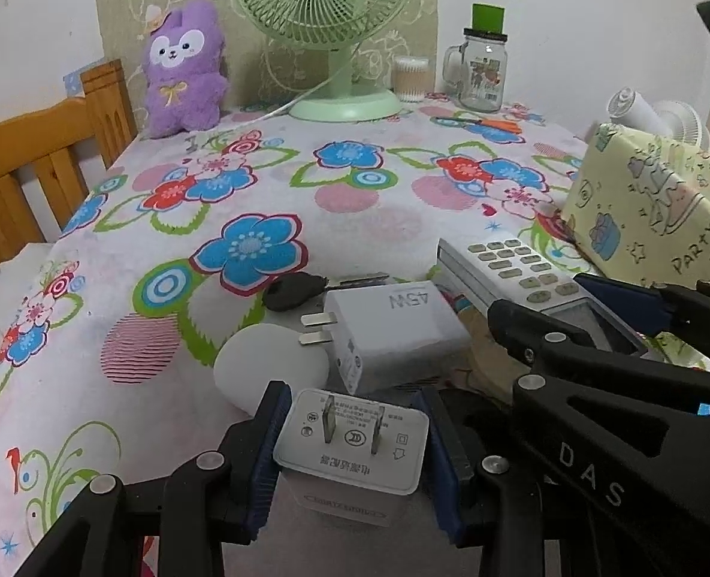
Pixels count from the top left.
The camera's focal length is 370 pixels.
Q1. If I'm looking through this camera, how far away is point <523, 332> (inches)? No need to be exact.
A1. Close to 5 inches.

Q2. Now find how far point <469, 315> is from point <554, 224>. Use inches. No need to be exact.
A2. The distance is about 6 inches.

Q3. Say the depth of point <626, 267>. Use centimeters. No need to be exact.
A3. That's 20 centimeters.

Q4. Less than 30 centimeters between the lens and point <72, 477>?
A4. yes

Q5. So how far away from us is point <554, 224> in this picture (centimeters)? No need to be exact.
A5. Around 28 centimeters.

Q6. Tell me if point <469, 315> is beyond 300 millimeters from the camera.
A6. no

